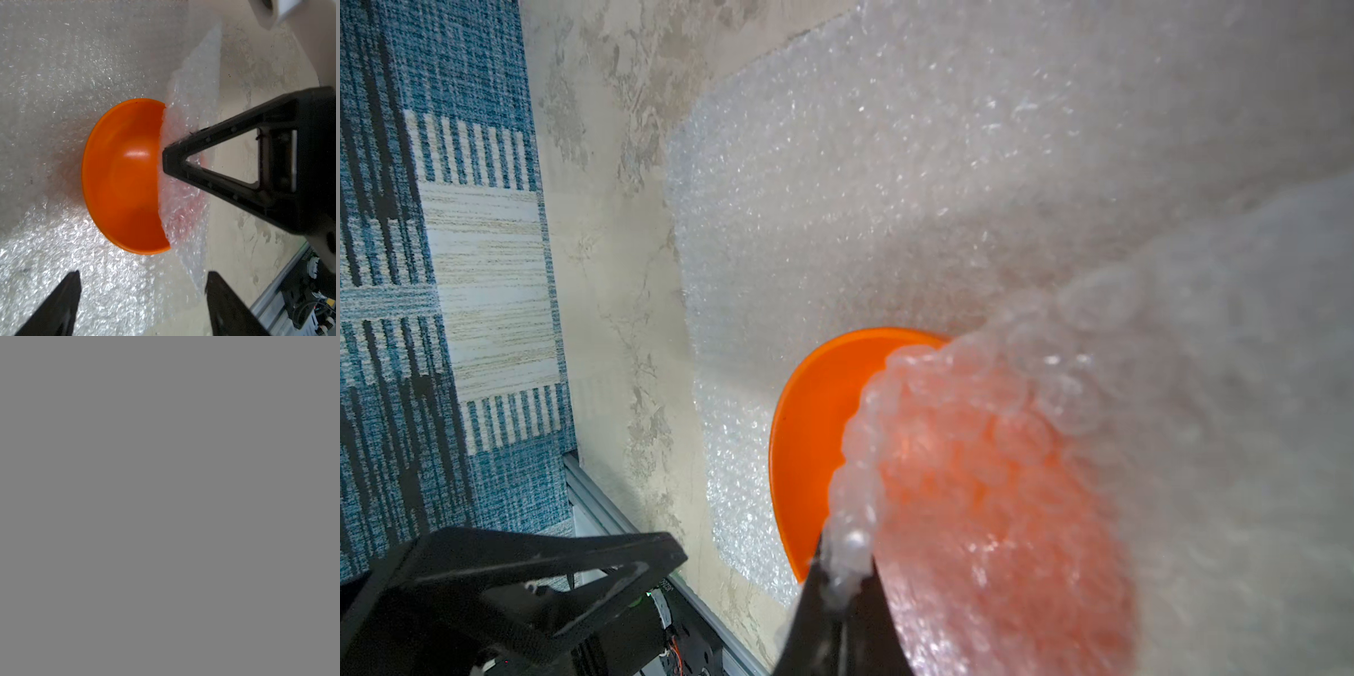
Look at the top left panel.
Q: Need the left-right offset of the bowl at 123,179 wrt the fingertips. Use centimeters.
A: 2.1 left
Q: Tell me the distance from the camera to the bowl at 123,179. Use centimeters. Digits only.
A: 17.9
